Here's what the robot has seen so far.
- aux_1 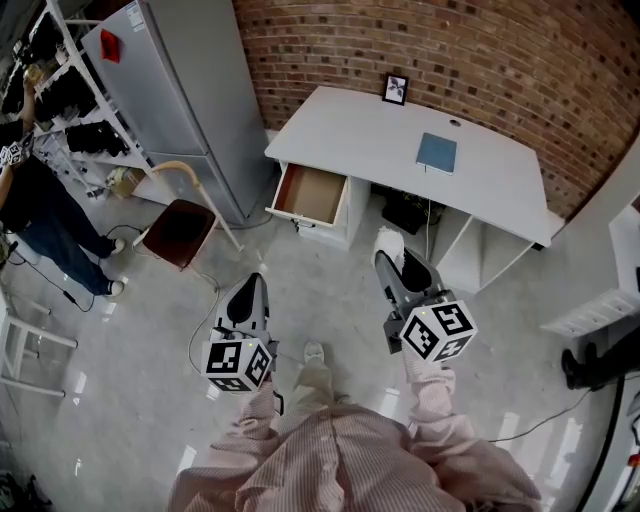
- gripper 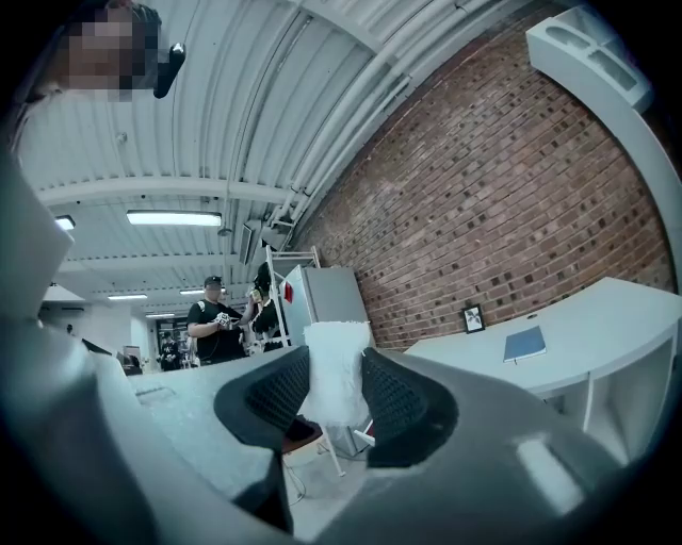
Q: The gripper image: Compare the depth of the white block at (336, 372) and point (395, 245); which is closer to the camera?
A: white block at (336, 372)
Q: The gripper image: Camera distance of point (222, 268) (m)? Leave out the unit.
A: 3.53
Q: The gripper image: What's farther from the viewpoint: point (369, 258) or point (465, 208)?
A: point (369, 258)
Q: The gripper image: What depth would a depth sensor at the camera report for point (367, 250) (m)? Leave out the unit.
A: 1.43
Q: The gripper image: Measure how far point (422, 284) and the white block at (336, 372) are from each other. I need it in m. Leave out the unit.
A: 1.11
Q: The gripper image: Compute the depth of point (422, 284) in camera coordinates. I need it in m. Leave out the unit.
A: 1.04
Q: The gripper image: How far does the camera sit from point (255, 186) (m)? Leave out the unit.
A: 1.78
